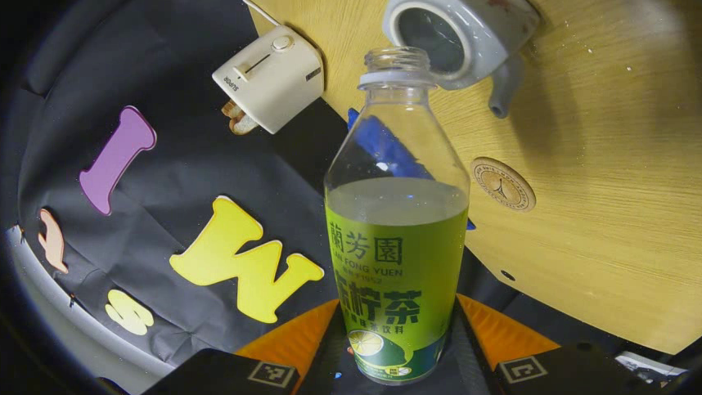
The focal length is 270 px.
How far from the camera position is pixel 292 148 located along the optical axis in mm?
569

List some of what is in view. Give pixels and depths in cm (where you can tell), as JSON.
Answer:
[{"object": "bottle", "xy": [398, 237], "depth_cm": 8.1}, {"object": "toaster", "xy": [269, 79], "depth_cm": 33.8}, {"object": "table", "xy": [646, 163]}, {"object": "coaster", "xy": [502, 184], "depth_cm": 29.3}, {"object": "teapot", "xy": [455, 28]}]

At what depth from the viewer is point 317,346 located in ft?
0.298

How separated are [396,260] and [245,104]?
358 millimetres

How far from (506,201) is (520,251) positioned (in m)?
0.192

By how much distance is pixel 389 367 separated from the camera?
4.20 inches

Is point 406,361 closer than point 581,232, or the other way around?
point 406,361

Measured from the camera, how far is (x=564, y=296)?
1.268 feet

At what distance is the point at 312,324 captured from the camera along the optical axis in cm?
10.9

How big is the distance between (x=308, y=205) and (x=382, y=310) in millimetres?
512

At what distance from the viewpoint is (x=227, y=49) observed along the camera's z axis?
1.648ft

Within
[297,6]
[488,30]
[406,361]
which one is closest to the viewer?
[488,30]

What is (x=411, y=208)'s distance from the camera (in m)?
0.080

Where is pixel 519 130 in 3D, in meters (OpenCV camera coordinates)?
(0.148, -0.069, 0.191)

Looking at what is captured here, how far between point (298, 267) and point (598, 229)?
1.985ft

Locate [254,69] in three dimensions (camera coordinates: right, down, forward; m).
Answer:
(-0.154, -0.214, 0.331)

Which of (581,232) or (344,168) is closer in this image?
(344,168)

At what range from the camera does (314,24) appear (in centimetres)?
29.0
